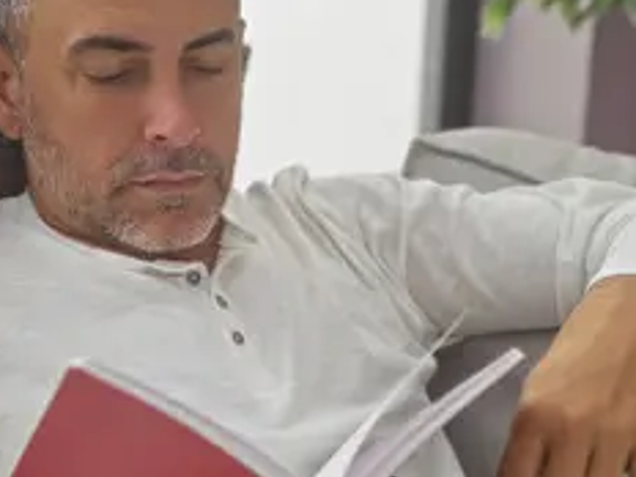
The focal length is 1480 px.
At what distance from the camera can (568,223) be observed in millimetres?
1304

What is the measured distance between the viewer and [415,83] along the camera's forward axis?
2.45 meters

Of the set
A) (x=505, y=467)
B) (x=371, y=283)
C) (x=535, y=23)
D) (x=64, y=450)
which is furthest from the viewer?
(x=535, y=23)

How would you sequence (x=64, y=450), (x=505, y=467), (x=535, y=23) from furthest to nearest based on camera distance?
(x=535, y=23) → (x=505, y=467) → (x=64, y=450)

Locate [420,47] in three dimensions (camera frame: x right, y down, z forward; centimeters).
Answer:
(17, -31, 243)

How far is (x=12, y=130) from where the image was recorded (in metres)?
1.19

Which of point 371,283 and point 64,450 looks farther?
point 371,283

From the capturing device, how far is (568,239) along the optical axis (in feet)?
4.22

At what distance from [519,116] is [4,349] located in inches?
59.9

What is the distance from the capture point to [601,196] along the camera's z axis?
1.35m

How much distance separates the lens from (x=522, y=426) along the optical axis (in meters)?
1.04

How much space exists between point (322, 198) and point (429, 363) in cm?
31

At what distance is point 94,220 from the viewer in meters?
1.14

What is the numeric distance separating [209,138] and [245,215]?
0.48 ft

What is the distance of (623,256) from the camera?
122 centimetres

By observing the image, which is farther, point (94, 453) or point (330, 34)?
point (330, 34)

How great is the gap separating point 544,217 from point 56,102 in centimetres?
45

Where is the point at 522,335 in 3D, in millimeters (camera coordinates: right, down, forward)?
(181, 87, 1319)

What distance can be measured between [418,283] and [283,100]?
3.87 ft

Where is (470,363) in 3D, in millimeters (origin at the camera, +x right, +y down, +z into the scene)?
(137, 113, 1339)

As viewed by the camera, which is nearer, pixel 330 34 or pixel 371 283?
pixel 371 283

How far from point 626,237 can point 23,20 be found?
20.6 inches

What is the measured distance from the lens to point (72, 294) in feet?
3.68
